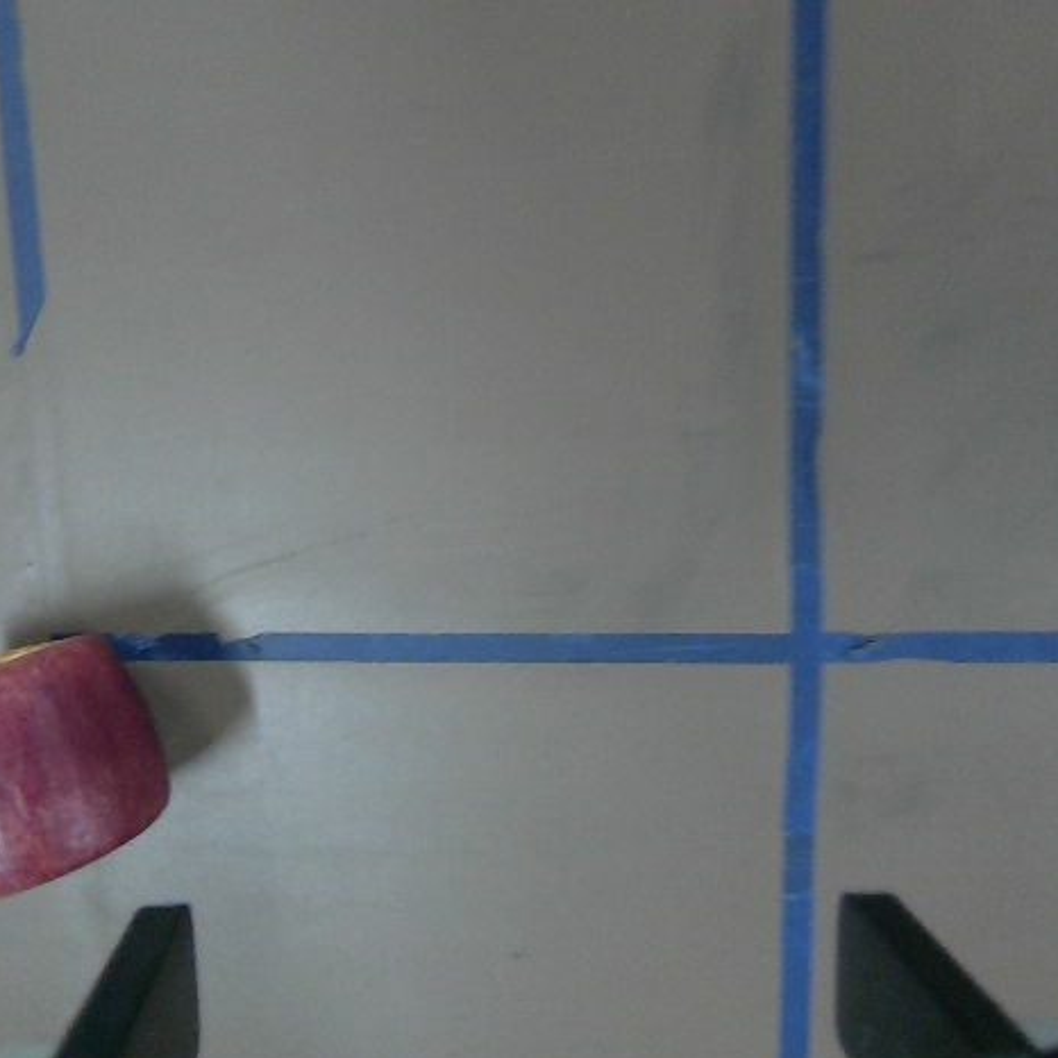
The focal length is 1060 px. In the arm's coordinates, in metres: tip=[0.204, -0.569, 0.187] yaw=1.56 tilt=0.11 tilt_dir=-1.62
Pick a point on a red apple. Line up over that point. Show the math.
Red apple: at (30, 759)
Going straight down, the gripper lands at: (532, 661)
Gap right in the picture ≈ -0.144 m
Gap up in the picture ≈ -0.016 m
Picture right, in the arm's axes = (cos(yaw), sin(yaw)) = (cos(1.56), sin(1.56)) = (0.011, 1.000)
Picture up, in the arm's axes = (-sin(yaw), cos(yaw)) = (-1.000, 0.011)
Move = gap right × picture right + gap up × picture up = -0.144 × (0.011, 1.000) + (-0.016) × (-1.000, 0.011) = (0.014, -0.144) m
Goal = tip + move = (0.204, -0.569) + (0.014, -0.144) = (0.218, -0.713) m
Length of the move = √(0.014² + (-0.144)²) = 0.145 m
Lined up before the move (within 0.02 m)? 0.145 ≥ 0.02, so no
